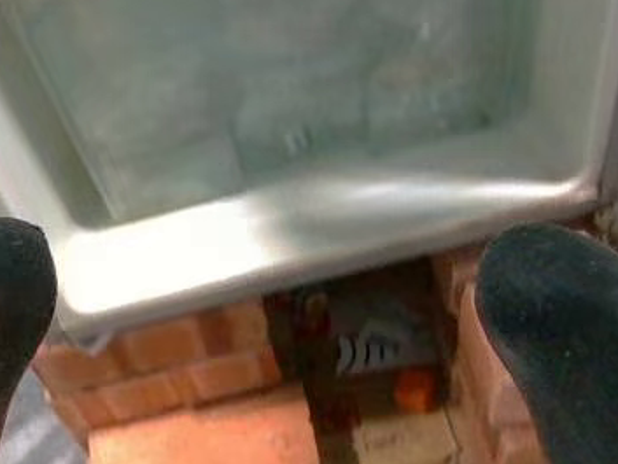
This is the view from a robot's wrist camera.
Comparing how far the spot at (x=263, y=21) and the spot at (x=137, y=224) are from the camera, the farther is the spot at (x=137, y=224).
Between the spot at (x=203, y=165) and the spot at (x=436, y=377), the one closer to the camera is the spot at (x=203, y=165).
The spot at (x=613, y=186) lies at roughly 0.526 m from the camera.
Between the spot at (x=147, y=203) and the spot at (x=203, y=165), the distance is 0.058 m.
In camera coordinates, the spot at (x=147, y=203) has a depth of 0.576 m.
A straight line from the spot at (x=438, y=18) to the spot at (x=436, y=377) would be 0.347 m long.
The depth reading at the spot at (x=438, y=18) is 0.526 m.
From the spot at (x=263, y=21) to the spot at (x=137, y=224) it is 0.200 m.
